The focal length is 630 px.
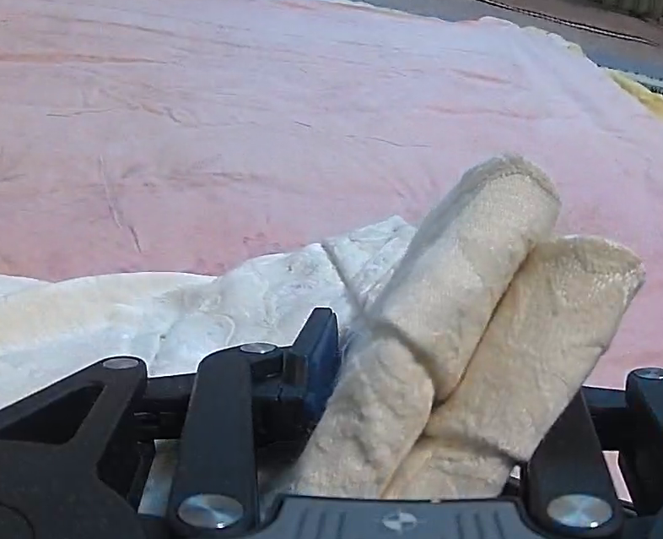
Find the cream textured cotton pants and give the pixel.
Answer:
(471,291)

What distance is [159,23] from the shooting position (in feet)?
1.938

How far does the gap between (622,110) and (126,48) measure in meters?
0.570

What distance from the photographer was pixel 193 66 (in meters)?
0.521

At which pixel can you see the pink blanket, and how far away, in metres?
(235, 88), 0.504 metres

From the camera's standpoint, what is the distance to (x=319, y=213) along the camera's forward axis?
0.380 meters

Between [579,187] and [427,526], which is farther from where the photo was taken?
[579,187]

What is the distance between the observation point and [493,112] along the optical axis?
1.915 feet

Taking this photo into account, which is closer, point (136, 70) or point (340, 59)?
point (136, 70)

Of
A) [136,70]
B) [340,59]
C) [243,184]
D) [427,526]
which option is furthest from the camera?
[340,59]

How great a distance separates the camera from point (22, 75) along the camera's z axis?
0.443 m

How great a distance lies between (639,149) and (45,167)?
56.5 cm

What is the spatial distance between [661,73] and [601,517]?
1.349m

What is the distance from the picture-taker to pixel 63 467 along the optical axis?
7.3 cm

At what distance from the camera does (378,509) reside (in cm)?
6.7

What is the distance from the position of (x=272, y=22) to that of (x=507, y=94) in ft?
0.883

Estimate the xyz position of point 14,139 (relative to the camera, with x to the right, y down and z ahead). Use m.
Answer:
(-0.211, -0.078, 0.374)

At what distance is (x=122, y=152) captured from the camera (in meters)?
0.393

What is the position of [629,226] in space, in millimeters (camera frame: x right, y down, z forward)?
(233, -29, 457)
